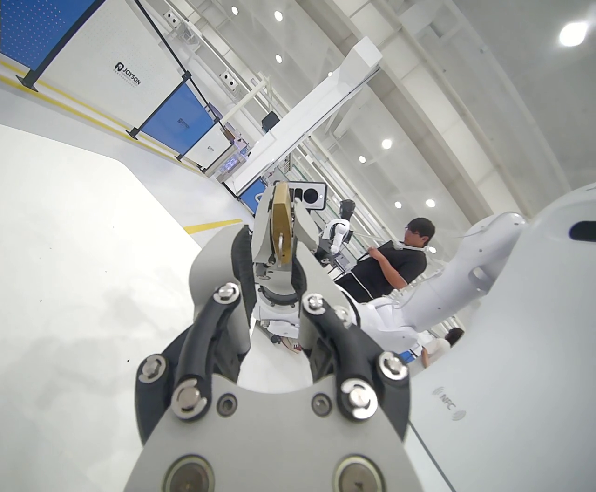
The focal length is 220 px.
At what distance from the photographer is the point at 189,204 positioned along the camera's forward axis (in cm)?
296.2

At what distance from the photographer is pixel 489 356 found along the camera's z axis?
20.9 centimetres

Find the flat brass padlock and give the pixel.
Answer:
(281, 212)

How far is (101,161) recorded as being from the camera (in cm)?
51.2

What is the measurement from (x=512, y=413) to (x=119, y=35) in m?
3.09

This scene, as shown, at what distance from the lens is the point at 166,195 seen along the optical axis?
8.207 ft

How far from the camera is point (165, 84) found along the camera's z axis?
8.663ft

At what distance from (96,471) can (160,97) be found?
363.1 cm

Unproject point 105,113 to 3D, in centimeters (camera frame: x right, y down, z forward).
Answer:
(-198.8, -152.6, 236.8)

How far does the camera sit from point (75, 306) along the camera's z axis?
242mm

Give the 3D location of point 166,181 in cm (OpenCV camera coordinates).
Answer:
(-147.4, -85.7, 280.2)

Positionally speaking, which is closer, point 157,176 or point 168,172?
point 157,176

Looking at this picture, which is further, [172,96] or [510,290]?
[172,96]

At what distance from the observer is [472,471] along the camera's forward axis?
0.15m

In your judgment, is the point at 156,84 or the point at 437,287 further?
the point at 156,84

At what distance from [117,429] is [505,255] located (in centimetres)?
61.0

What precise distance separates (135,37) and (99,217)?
2.68 m

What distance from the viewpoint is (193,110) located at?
3.38 meters
